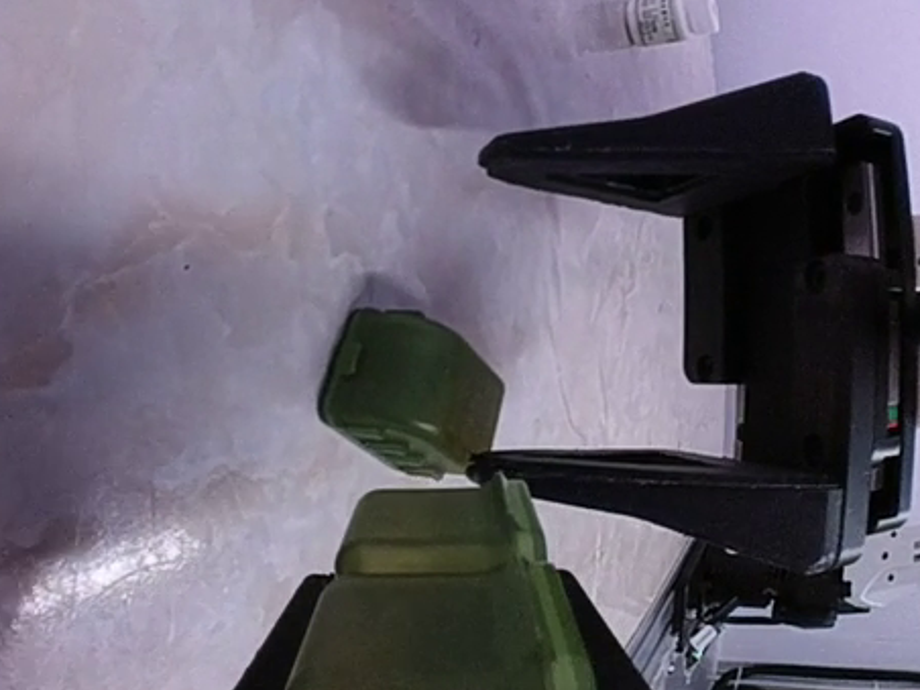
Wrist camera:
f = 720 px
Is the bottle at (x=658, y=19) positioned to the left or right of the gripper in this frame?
Right
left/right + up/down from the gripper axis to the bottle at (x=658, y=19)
Right 13.0 cm, up 3.6 cm
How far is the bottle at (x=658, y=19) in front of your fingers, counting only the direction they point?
Roughly 33.0 cm
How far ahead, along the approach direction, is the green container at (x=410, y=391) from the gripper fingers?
Roughly 5.9 cm
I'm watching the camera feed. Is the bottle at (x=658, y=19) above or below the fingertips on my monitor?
Above
